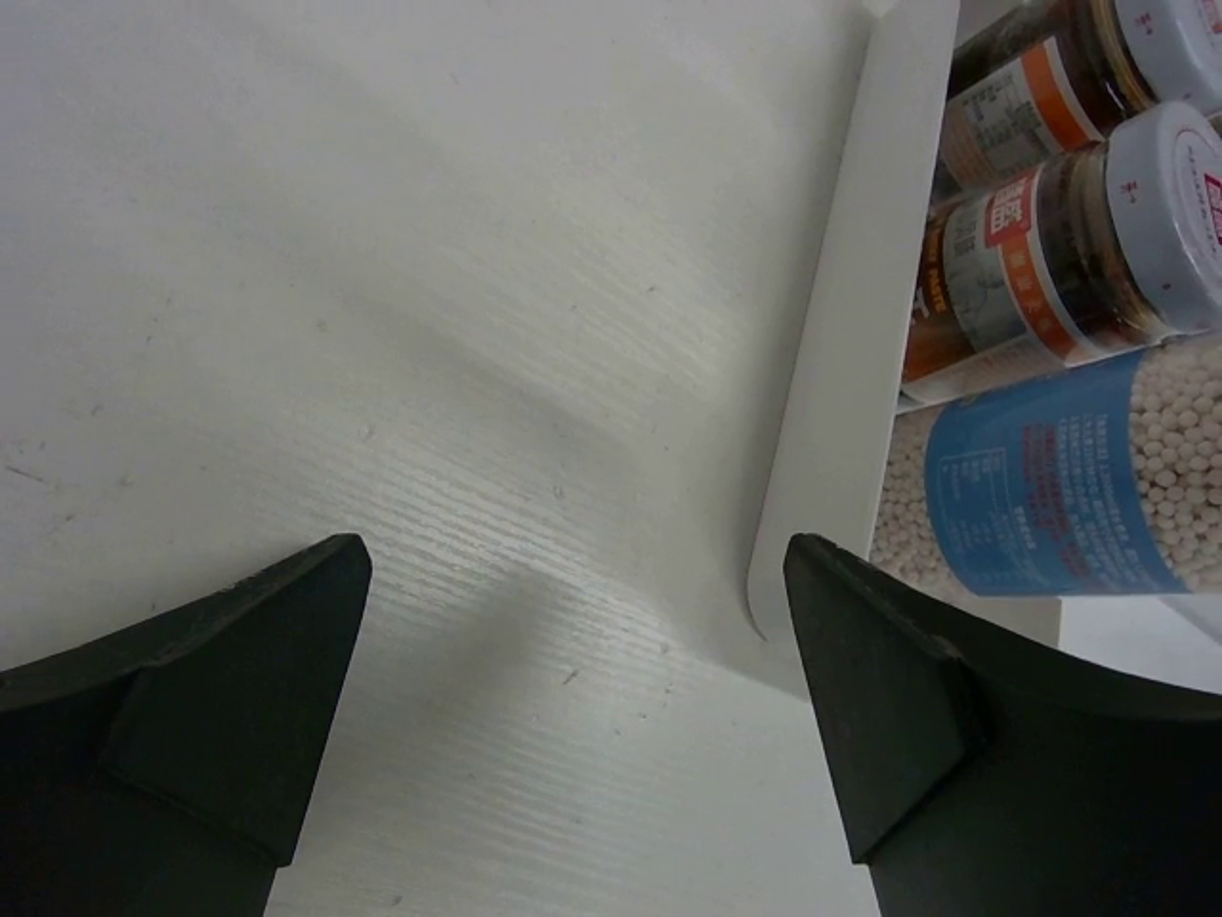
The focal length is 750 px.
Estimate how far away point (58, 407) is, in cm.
13.5
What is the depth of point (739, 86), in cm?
25.3
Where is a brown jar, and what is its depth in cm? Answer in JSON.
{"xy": [1058, 71], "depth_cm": 23.0}
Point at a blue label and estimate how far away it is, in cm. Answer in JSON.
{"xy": [1033, 497], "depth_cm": 17.5}
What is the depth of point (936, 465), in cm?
19.9
